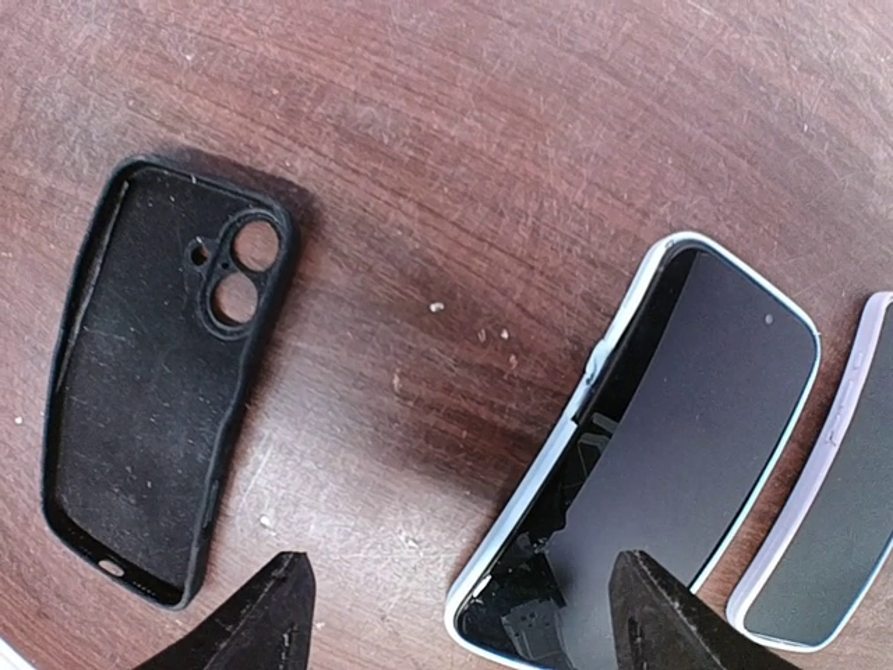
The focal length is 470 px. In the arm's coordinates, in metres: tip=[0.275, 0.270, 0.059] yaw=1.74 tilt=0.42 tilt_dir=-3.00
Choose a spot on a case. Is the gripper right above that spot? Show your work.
Case: pixel (154, 406)
Spot straight below the gripper: (459, 508)
Error right in the image: about -0.101 m
Error up in the image: about 0.032 m
Image right, in the arm's axes = (cos(yaw), sin(yaw)) = (cos(1.74), sin(1.74)) = (-0.168, 0.986)
Image up, in the arm's axes = (-sin(yaw), cos(yaw)) = (-0.986, -0.168)
Move = error right * image right + error up * image up = -0.101 * (-0.168, 0.986) + 0.032 * (-0.986, -0.168) = (-0.015, -0.105) m
New position = tip + move = (0.275, 0.270) + (-0.015, -0.105) = (0.260, 0.165) m
Length of the move = sqrt((-0.015)^2 + (-0.105)^2) = 0.106 m
Lined up (within 0.02 m)? 0.106 >= 0.02, so no
